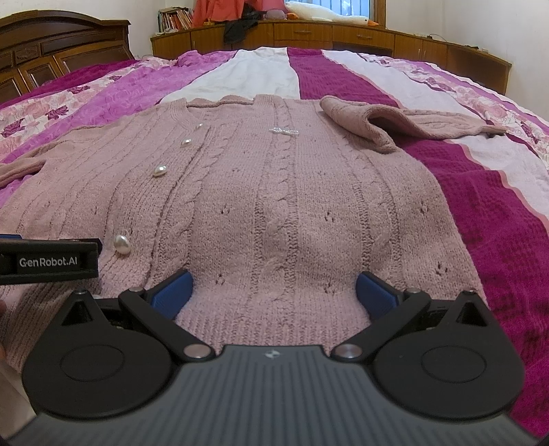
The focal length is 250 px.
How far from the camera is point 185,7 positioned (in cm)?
193.9

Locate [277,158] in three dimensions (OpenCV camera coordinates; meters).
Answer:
(0.004, -0.053, 0.234)

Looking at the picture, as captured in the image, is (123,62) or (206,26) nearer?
(123,62)

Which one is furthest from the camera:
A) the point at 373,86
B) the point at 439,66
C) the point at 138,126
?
the point at 439,66

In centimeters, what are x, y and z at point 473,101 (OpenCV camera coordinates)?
(50.4, -28.8, 44.5)

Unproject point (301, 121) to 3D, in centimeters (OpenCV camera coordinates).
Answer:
(3.8, -12.8, 33.0)

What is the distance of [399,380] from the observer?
0.04 m

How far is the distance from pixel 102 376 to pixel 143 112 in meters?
0.49

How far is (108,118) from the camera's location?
45.8 cm

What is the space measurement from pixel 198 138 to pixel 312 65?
2.210ft

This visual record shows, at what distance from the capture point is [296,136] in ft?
0.93

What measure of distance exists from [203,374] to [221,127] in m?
0.31

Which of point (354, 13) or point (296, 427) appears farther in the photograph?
point (354, 13)

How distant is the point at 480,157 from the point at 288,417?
346mm

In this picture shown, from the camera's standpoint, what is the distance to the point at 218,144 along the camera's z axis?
271mm

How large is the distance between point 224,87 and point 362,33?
2.20 m

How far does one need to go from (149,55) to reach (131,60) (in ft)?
3.15

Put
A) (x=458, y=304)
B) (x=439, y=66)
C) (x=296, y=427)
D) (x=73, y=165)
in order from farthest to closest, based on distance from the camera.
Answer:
(x=439, y=66) → (x=73, y=165) → (x=458, y=304) → (x=296, y=427)

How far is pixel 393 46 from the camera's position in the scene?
190.0 centimetres

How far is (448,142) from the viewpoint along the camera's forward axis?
0.887 ft

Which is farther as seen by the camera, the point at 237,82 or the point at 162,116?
the point at 237,82

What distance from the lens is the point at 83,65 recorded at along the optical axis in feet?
3.24

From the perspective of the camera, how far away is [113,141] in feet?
1.05
